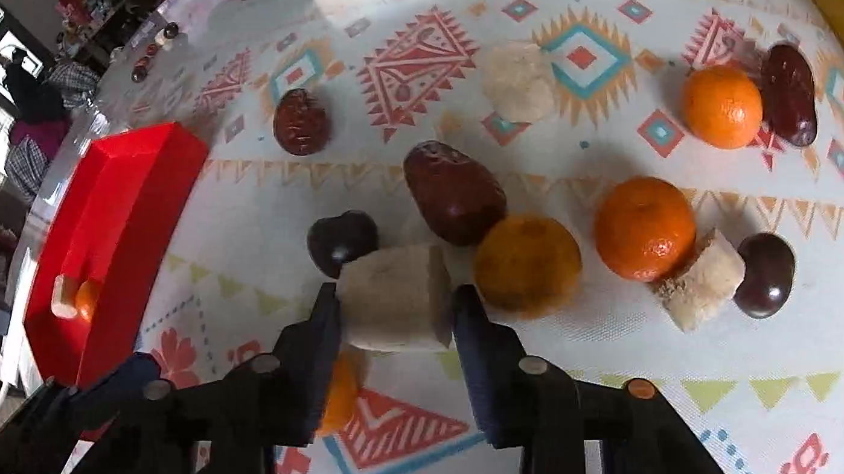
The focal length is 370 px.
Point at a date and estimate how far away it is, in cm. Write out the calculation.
Location: (451, 192)
Edge pixels: (423, 217), (479, 162)
Apparent size = sqrt((479 - 423)^2 + (217 - 162)^2) = 78 px
Real size: about 2.7 cm
Depth = focal length * real size / apparent size = 370 * 2.7 / 78 = 12.8 cm
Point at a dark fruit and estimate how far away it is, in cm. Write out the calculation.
Location: (342, 241)
Edge pixels: (312, 260), (371, 217)
Apparent size = sqrt((371 - 312)^2 + (260 - 217)^2) = 73 px
Real size: about 2.9 cm
Depth = focal length * real size / apparent size = 370 * 2.9 / 73 = 14.7 cm
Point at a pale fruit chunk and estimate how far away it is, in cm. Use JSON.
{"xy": [395, 300], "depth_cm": 10.7}
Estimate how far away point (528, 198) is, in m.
0.139
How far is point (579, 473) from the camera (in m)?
0.044
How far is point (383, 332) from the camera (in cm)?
10.8
